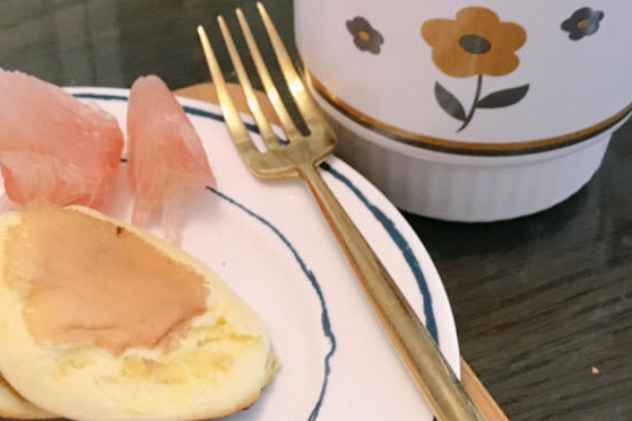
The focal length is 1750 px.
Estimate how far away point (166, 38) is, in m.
0.489
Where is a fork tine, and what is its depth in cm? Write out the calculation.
Location: (248, 88)
Opposite edges: (218, 16), (273, 147)
Size in pixels = √((273 - 218)² + (147 - 16)²) = 142 px
Actual size ≈ 3.4 cm
Distance from the camera = focal length · actual size / size in pixels = 1750 · 3.4 / 142 = 41.9 cm
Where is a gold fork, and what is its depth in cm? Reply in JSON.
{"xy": [392, 307], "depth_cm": 37.5}
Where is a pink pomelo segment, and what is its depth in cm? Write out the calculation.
Location: (162, 158)
Opposite edges: (153, 77), (172, 240)
Size in pixels = √((172 - 153)² + (240 - 77)²) = 164 px
Actual size ≈ 3.8 cm
Distance from the camera = focal length · actual size / size in pixels = 1750 · 3.8 / 164 = 40.5 cm
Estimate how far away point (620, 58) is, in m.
0.385
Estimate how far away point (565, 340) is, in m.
0.400
